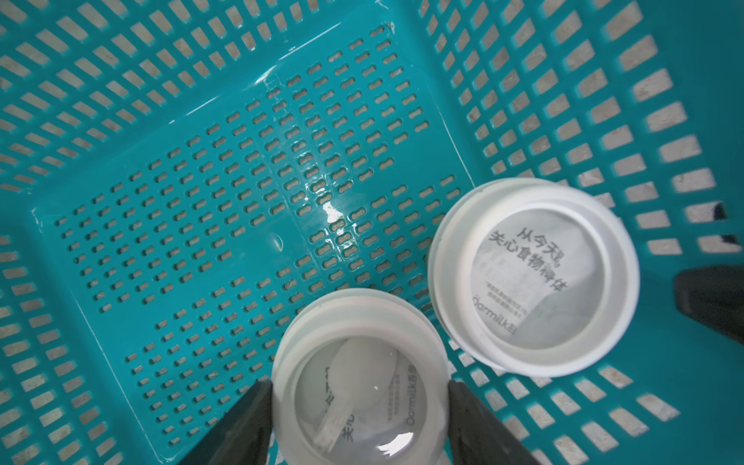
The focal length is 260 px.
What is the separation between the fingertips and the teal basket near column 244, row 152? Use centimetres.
16.2
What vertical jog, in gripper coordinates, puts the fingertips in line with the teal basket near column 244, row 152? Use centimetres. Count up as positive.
5.8
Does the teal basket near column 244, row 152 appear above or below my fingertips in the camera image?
above
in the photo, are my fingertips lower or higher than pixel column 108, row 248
lower
